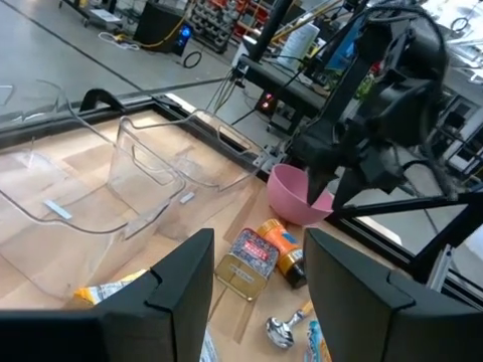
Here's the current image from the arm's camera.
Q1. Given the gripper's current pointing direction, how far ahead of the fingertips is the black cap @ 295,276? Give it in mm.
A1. 318mm.

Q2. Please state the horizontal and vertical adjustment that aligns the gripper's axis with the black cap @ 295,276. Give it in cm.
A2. Right 8cm, down 24cm.

